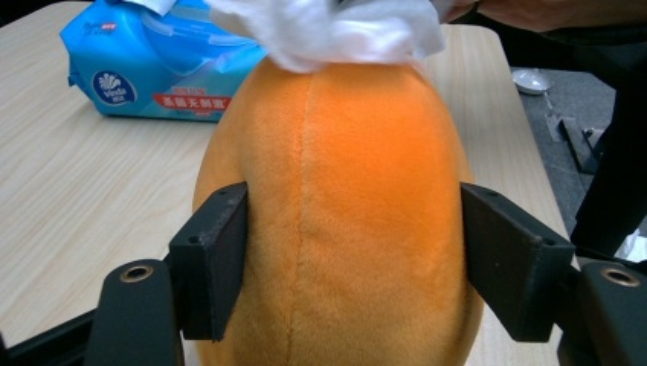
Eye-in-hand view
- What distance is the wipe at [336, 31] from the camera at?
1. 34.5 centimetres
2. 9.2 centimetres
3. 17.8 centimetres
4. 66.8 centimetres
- 2
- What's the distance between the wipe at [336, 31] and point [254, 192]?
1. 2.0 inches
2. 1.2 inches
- 1
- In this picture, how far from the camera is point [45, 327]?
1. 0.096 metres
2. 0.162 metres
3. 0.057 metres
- 2
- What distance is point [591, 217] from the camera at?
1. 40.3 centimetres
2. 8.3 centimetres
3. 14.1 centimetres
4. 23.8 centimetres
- 1
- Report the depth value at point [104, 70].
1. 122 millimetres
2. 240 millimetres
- 2
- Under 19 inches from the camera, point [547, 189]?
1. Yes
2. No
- 1
